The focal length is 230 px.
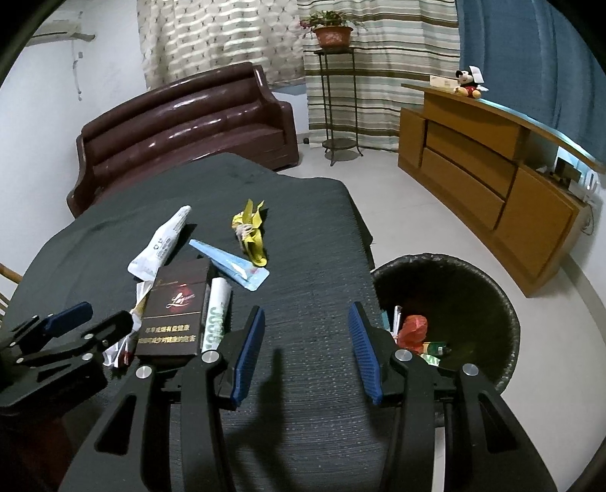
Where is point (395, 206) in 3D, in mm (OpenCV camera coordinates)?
(524, -229, 1249)

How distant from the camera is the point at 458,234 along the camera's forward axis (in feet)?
3.32

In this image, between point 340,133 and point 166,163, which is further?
point 340,133

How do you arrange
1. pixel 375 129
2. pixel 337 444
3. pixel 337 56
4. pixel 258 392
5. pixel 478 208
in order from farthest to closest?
pixel 375 129 > pixel 337 56 > pixel 478 208 > pixel 258 392 > pixel 337 444

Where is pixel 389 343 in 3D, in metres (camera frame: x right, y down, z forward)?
(0.034, 0.038, 0.082)

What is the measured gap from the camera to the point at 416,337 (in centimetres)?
28.2

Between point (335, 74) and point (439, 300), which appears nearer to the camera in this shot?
point (439, 300)

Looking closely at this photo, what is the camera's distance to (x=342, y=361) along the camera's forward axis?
0.12 meters

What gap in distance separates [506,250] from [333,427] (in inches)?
45.01

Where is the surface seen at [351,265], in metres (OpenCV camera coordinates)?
(0.038, 0.015, 0.183)

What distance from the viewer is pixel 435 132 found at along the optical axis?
3.488 feet

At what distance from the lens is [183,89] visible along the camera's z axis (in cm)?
148.8

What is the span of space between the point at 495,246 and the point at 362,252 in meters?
1.08

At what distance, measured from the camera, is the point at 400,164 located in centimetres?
159.0

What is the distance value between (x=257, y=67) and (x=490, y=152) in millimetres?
1948

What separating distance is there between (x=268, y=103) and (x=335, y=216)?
1.81 metres

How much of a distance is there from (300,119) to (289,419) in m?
2.36

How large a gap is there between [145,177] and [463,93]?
2021 millimetres

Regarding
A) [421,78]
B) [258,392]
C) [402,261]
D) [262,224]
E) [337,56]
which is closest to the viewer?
[258,392]

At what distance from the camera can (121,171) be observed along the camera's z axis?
1.47 m

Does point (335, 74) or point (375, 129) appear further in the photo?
point (375, 129)

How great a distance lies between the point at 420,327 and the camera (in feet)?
0.91

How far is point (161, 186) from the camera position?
1.380 feet
